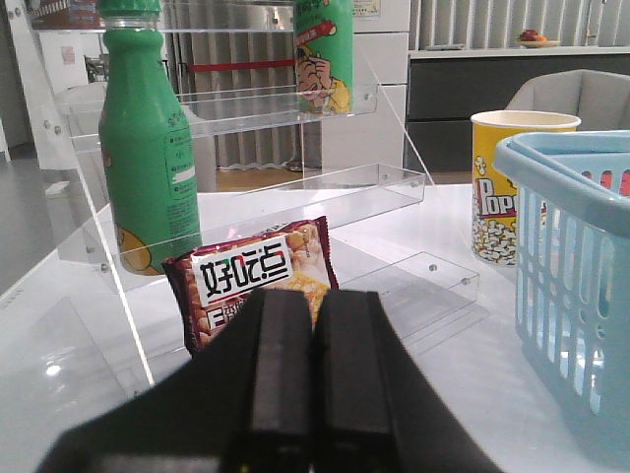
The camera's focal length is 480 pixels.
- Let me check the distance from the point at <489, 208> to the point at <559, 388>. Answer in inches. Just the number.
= 10.3
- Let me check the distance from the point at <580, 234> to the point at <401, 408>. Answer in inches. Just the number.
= 11.2
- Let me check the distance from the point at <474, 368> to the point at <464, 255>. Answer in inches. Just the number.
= 9.4
